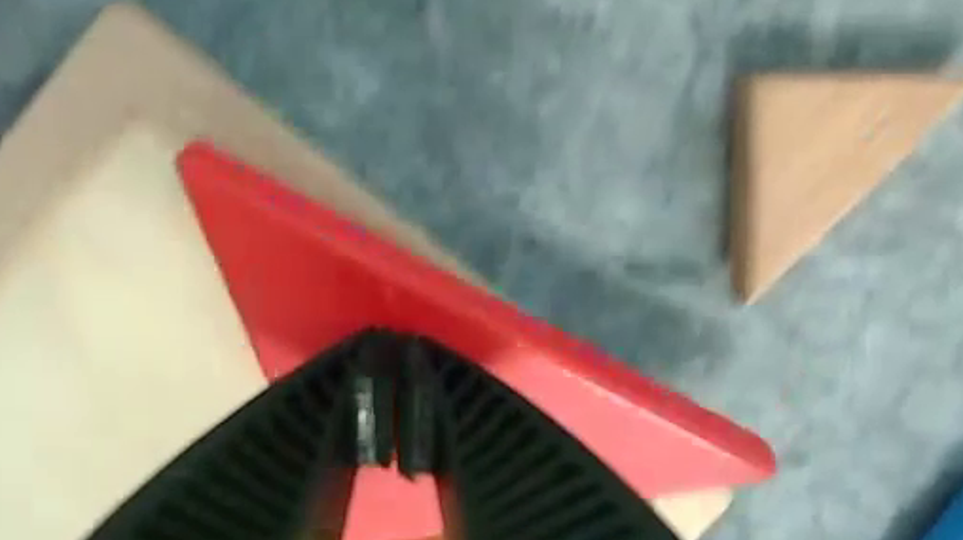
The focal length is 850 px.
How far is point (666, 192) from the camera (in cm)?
13.3
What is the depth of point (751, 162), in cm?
12.4
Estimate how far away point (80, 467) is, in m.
0.139
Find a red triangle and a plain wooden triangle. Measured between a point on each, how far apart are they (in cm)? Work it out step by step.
Red triangle: pixel (332, 264), depth ≈ 12.0 cm
Plain wooden triangle: pixel (816, 150), depth ≈ 12.3 cm
Offset across the image ≈ 7.1 cm
Depth offset = 12.3 − 12.0 = 0.3 cm
Total distance = √(offset across the image² + depth offset²) = √(7.1² + 0.3²) = 7.1 cm
